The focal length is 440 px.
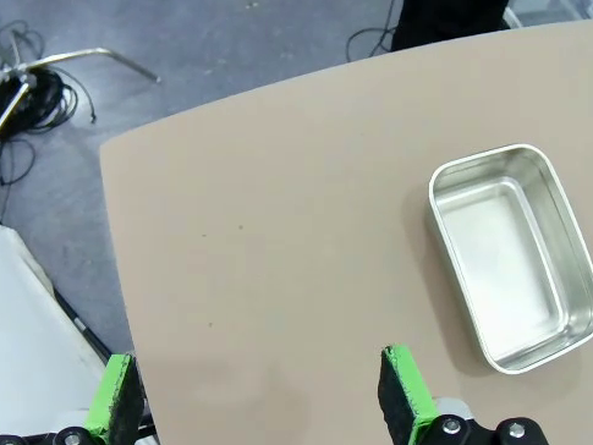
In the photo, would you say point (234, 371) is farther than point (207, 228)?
No

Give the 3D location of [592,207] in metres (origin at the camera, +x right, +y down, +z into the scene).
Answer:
(0.312, -0.019, 0.397)

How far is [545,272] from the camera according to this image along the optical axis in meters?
0.380

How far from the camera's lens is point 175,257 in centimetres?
40.9

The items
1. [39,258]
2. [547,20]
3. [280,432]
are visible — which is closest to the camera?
[280,432]

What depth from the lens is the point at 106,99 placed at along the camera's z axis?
1.554m

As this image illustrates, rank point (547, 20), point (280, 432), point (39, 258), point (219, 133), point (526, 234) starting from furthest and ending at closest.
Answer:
1. point (547, 20)
2. point (39, 258)
3. point (219, 133)
4. point (526, 234)
5. point (280, 432)

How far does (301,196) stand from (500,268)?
7.91 inches

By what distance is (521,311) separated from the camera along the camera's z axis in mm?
372

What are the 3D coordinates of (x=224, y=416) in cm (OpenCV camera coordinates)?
(-6.3, 17.1, 36.3)

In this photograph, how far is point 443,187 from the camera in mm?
405

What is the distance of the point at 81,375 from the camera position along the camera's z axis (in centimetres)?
108.4

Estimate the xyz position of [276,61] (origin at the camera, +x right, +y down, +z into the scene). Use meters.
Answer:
(-0.068, -0.585, 1.544)

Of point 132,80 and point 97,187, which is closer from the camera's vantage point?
point 97,187

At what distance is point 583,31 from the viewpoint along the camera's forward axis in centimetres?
46.4

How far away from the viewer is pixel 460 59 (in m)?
0.455

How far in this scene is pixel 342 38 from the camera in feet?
5.107

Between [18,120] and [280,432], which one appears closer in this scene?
[280,432]

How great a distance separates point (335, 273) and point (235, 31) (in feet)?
4.796

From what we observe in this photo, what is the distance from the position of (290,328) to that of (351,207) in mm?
125

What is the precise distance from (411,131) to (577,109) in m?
0.212

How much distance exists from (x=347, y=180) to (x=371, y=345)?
0.155m

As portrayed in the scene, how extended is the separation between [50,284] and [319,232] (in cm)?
129.0
